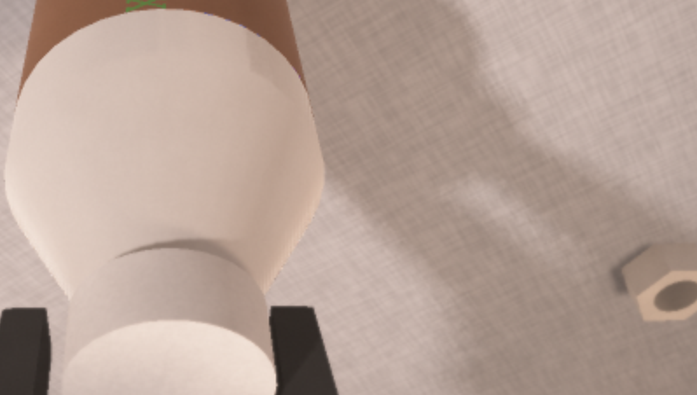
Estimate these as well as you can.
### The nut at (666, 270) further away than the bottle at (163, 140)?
Yes

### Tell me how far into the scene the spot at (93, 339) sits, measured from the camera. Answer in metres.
0.112 meters

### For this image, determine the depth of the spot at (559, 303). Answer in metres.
0.348 meters

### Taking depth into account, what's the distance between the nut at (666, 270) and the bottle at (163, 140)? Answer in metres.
0.240 meters

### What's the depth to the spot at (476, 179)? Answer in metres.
0.298 meters

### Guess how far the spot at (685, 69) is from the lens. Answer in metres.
0.281 meters

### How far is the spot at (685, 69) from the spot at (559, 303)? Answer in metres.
0.104 meters

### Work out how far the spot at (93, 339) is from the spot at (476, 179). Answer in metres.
0.202 meters

